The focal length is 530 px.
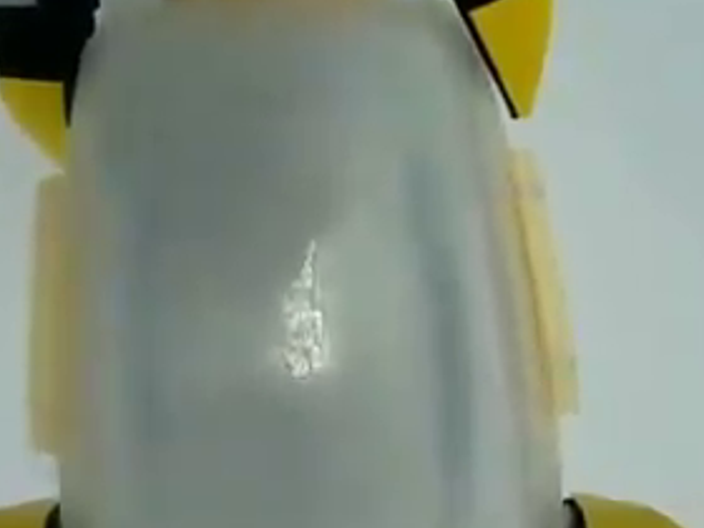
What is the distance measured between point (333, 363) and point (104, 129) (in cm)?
8.3

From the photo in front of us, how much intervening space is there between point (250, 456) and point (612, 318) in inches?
5.77

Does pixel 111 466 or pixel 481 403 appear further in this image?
pixel 481 403

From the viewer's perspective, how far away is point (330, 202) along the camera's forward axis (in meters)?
0.137

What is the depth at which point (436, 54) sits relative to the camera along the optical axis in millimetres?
151

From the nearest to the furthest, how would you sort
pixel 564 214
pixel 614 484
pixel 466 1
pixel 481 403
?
pixel 466 1
pixel 481 403
pixel 614 484
pixel 564 214

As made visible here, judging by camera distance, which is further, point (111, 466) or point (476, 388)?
point (476, 388)

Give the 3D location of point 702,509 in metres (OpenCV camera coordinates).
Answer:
(0.151, 0.103, 0.173)

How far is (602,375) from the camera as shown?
18.4 cm

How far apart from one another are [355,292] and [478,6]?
74mm

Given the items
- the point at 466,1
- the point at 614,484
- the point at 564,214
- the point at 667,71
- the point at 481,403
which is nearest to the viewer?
the point at 466,1

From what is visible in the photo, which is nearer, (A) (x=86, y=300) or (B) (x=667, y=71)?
(A) (x=86, y=300)

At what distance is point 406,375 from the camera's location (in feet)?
0.417

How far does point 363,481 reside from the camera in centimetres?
11.8

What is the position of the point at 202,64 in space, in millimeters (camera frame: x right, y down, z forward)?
(-41, -56, 138)

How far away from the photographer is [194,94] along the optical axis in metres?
0.136

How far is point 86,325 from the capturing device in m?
0.112

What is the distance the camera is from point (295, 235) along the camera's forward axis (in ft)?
0.439

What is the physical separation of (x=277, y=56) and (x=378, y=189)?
4.9 cm

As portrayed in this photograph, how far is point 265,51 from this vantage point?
0.143 m

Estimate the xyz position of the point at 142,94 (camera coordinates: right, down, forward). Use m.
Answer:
(-0.056, -0.046, 0.131)

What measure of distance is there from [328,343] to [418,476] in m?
0.039

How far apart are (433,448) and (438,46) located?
115 mm
